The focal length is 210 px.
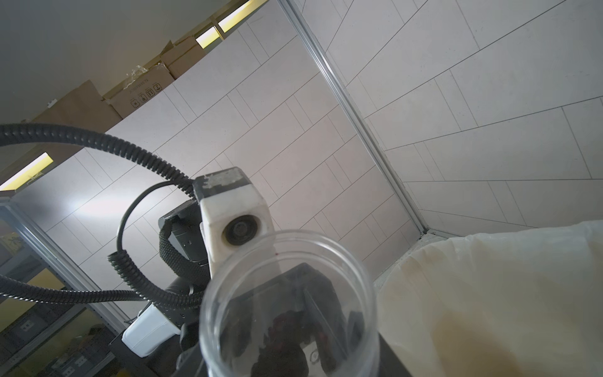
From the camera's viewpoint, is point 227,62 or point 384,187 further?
point 384,187

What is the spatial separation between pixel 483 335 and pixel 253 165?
0.68m

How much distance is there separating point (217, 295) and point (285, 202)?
0.70 metres

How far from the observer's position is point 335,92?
731mm

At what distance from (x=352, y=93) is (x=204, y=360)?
762 mm

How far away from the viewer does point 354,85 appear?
0.66 meters

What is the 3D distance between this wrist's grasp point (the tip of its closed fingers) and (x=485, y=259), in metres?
0.29

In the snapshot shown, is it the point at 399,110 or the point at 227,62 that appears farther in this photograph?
the point at 227,62

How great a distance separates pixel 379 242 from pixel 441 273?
542 mm

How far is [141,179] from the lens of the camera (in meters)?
0.71

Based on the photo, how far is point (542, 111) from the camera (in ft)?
1.11

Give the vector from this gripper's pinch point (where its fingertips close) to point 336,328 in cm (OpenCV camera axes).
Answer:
(1.3, -1.3, -2.8)

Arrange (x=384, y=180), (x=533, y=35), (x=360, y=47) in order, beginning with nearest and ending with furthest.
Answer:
(x=533, y=35)
(x=360, y=47)
(x=384, y=180)

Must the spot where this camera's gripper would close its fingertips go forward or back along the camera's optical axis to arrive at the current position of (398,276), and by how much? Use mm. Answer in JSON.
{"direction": "forward", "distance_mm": 208}

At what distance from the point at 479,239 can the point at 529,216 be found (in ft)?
1.15

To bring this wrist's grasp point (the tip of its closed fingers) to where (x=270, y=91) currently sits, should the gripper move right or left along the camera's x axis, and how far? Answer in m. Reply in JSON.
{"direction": "left", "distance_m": 0.077}

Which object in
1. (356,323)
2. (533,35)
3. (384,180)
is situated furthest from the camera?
(384,180)

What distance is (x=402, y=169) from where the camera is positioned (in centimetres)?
72.0

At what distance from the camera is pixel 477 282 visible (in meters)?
0.28

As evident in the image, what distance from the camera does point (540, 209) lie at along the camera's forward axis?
43.0 cm

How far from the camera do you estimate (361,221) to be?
808mm

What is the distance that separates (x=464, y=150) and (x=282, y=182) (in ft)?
1.70

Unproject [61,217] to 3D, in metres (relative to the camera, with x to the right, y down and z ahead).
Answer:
(-0.757, 0.053, 0.690)

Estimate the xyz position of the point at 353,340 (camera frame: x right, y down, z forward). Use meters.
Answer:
(0.022, 0.047, 0.076)

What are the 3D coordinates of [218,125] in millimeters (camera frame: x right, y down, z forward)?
(-253, -237, 722)

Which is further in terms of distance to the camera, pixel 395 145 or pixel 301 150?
pixel 301 150

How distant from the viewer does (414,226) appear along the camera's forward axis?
82.8cm
